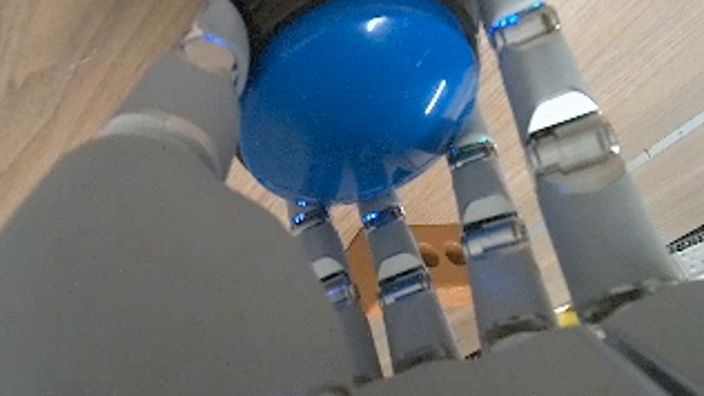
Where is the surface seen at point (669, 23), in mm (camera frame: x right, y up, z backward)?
(181, 91, -317)

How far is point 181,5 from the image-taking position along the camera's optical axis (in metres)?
0.199

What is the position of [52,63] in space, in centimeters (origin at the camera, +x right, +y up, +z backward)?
(-12.5, 5.1, -19.6)

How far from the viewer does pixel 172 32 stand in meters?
0.205

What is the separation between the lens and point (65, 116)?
0.216m

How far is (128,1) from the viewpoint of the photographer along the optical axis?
0.621 ft

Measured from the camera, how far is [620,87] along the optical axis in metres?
0.353

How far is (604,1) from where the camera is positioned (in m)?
0.285

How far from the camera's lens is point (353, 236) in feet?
1.267

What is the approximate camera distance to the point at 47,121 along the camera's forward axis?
0.215 metres

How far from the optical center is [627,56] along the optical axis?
1.078 ft

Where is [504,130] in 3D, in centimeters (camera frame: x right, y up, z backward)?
(9.7, 3.9, -34.0)
